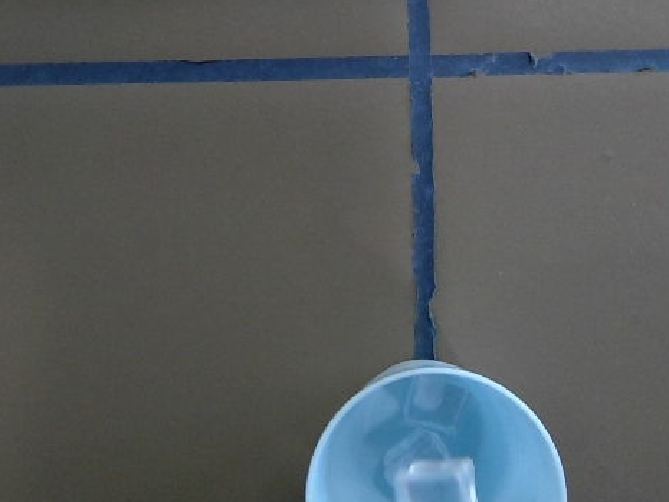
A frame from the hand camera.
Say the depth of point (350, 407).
8.2in
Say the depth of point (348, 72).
11.2in
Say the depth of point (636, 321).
10.8in
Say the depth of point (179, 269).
11.4in
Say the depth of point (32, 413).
11.6in
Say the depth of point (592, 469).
10.8in
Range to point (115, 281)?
11.5in
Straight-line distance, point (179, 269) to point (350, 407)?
4.6in
